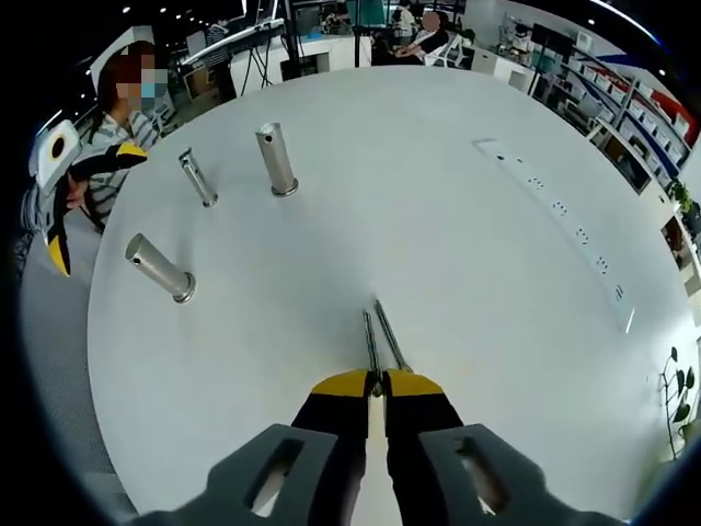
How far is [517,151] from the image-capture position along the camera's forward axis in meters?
0.245

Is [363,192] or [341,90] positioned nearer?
[363,192]

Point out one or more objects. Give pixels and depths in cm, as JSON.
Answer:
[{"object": "loose cotter pin", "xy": [390, 334], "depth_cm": 13.3}]

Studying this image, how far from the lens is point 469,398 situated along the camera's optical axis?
4.47 inches

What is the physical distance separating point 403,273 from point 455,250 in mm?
45

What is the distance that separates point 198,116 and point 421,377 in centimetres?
63.4

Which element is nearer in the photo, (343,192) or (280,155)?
(280,155)

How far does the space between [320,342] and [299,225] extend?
92 mm

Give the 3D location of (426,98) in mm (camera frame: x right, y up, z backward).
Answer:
(110, 301, -318)

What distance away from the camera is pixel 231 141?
25.4cm

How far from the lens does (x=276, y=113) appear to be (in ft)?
0.950

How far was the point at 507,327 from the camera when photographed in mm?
134

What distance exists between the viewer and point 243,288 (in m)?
0.149

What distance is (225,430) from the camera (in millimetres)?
100

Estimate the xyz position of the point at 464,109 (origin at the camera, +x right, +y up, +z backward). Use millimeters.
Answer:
(175, 276, -305)

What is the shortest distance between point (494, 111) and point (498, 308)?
1.349 feet

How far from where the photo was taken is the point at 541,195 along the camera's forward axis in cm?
20.1

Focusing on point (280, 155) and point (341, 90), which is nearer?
point (280, 155)
